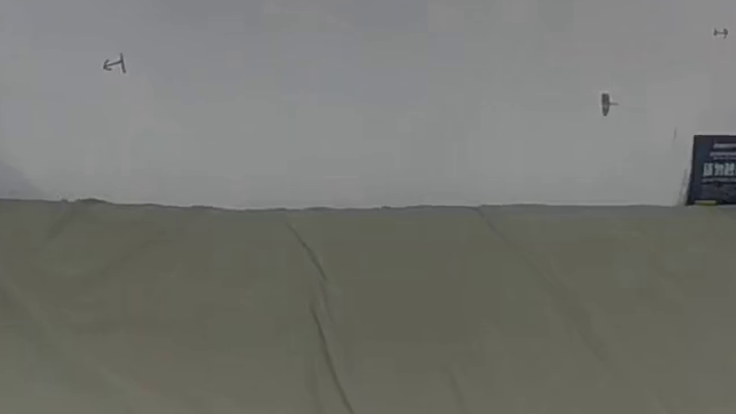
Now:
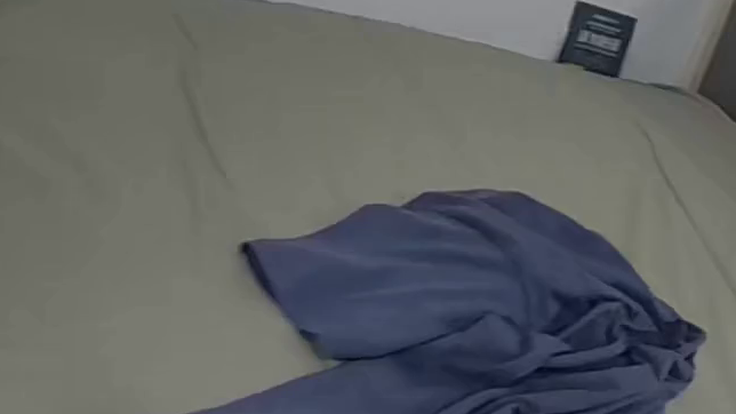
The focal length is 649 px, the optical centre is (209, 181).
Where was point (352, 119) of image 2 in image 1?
[478, 328]
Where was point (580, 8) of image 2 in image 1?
[698, 142]
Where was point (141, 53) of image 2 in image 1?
[269, 289]
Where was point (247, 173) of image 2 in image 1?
[375, 408]
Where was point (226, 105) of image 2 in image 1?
[354, 336]
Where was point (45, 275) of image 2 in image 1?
out of view
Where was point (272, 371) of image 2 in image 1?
out of view
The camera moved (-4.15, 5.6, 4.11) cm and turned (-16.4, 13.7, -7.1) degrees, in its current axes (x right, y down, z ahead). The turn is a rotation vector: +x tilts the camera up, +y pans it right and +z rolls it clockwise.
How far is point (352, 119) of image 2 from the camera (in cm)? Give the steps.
Match in image 1: (478, 328)
Lens distortion: too large to triangulate
Depth by eye ≈ 74.3 cm
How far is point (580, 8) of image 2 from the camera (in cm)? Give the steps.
Match in image 1: (698, 142)
Lens distortion: too large to triangulate
Depth by eye ≈ 121.5 cm
